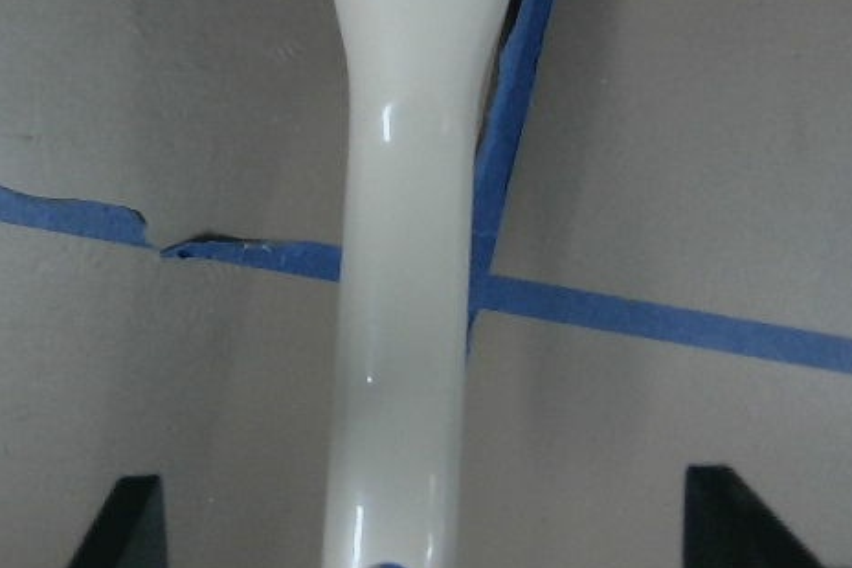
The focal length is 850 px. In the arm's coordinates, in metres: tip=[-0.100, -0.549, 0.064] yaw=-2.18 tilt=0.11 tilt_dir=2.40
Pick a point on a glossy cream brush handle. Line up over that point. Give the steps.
Glossy cream brush handle: pixel (408, 199)
Spot straight below the gripper: (417, 490)
Error right in the picture ~ -0.001 m
Error up in the picture ~ 0.056 m
Picture right, in the arm's axes = (cos(yaw), sin(yaw)) = (cos(-2.18), sin(-2.18)) = (-0.572, -0.820)
Picture up, in the arm's axes = (-sin(yaw), cos(yaw)) = (0.820, -0.572)
Move = error right * picture right + error up * picture up = -0.001 * (-0.572, -0.820) + 0.056 * (0.820, -0.572) = (0.046, -0.031) m
Goal = tip + move = (-0.100, -0.549) + (0.046, -0.031) = (-0.054, -0.580) m
Length of the move = sqrt(0.046**2 + (-0.031)**2) = 0.055 m
Lined up to begin with (within 0.02 m)? 0.055 >= 0.02, so no
